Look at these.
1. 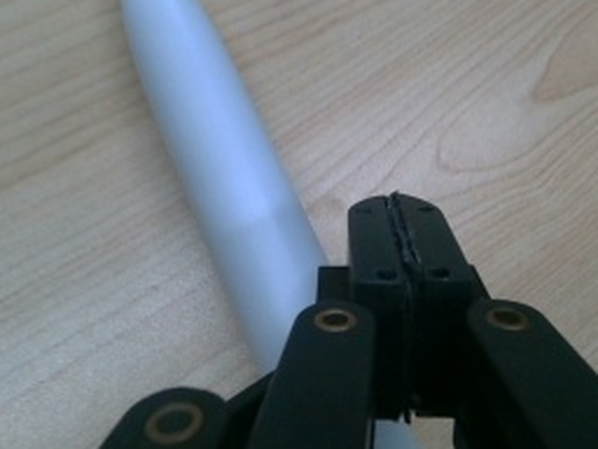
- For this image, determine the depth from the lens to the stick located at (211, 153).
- Around 119 mm.
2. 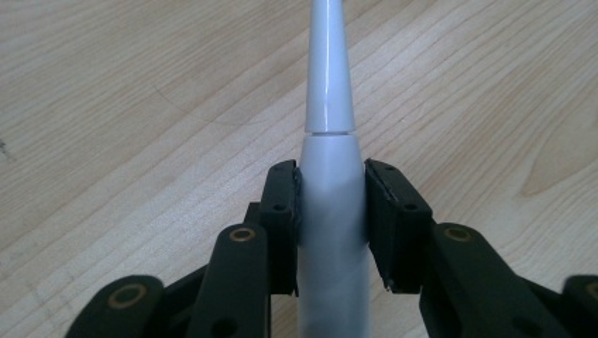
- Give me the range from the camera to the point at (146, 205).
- 139 mm.
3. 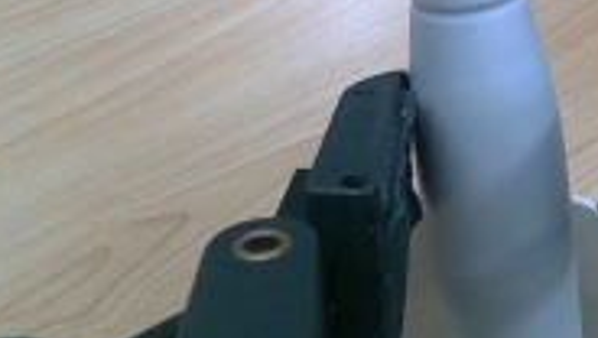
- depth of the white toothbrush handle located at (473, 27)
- Maybe 89 mm.
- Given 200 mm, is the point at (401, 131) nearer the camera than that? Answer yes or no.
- Yes
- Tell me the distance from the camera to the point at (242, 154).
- The point at (242, 154) sits about 259 mm away.
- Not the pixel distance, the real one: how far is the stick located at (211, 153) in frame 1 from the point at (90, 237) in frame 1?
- It's about 39 mm.
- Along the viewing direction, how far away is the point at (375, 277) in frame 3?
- 75 mm, roughly.
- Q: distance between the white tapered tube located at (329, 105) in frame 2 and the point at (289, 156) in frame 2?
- ~58 mm
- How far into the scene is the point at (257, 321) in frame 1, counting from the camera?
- About 96 mm.
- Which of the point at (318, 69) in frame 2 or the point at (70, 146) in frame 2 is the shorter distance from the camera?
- The point at (318, 69) in frame 2 is closer to the camera.
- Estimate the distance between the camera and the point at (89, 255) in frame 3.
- It's 239 mm away.
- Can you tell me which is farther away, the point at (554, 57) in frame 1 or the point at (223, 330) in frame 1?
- The point at (554, 57) in frame 1 is more distant.
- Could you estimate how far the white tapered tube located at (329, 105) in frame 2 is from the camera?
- The depth is 89 mm.
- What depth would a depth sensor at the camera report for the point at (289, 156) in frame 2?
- The depth is 144 mm.
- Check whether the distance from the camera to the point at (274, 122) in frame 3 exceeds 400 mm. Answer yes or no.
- No
